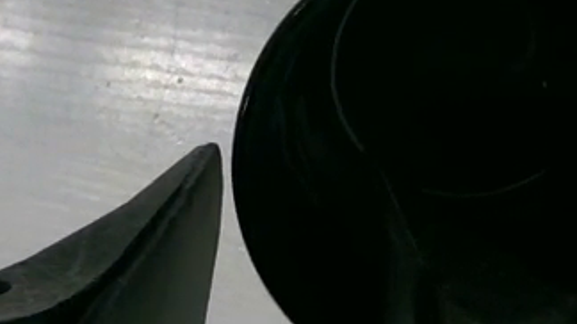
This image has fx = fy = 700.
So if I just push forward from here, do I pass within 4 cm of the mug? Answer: no
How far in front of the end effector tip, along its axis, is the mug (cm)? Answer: 3.8 cm
